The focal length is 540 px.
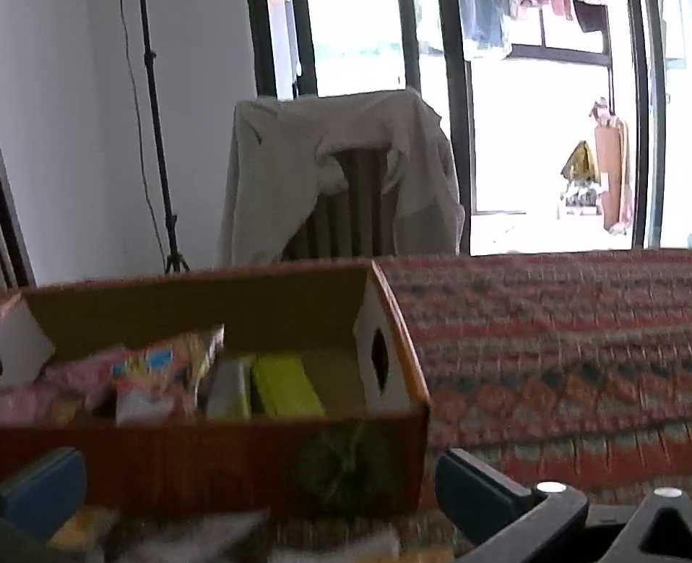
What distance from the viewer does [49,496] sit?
0.10 m

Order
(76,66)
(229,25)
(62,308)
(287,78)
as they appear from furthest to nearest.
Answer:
(287,78) → (229,25) → (76,66) → (62,308)

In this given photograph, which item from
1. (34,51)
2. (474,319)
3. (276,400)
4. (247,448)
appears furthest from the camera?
(34,51)

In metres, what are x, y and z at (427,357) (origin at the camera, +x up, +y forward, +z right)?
(-0.061, 0.438, 0.068)

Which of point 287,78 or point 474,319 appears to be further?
point 287,78

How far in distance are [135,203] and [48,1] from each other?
0.82 metres

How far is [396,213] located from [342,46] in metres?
1.08

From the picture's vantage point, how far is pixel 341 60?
77.94 inches

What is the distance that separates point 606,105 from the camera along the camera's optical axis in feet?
11.79

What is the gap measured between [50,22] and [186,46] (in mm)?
519

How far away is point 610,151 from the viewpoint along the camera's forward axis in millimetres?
3581

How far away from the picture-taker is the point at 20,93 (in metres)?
1.22

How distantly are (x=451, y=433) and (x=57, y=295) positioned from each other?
14.14 inches

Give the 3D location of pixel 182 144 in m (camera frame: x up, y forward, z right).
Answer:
(0.506, 1.842, -0.578)

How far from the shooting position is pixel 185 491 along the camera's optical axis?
24.8 centimetres

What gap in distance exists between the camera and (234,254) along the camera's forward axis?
1.23 meters

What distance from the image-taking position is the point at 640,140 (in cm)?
209.7

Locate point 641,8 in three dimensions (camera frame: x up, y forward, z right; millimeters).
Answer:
(1202, 1877, 1336)

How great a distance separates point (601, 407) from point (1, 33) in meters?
1.50

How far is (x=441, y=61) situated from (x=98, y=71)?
4.281ft

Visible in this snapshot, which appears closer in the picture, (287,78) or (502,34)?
(287,78)

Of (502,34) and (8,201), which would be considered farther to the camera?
(502,34)

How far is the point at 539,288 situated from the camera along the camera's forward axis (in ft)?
1.91
